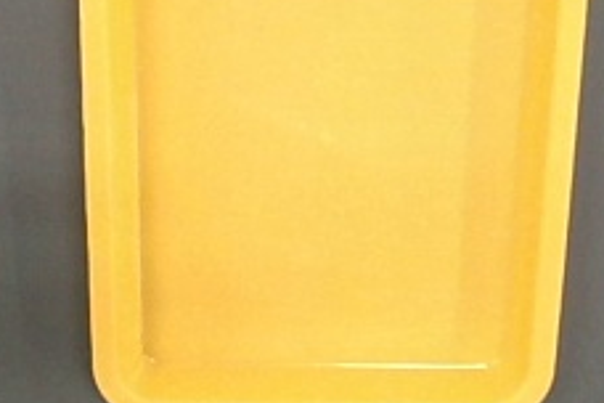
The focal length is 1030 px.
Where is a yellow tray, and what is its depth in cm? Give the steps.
Pixel: (332, 17)
Edge pixels: (85, 124), (572, 131)
Size in the image = sqrt((572 - 85)^2 + (131 - 124)^2) = 487 px
True size: about 26.2 cm
Distance from the camera = focal length * true size / size in the image = 1030 * 26.2 / 487 = 55.4 cm
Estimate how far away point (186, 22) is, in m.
0.566
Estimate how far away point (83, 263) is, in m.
0.603
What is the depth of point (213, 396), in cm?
60.3
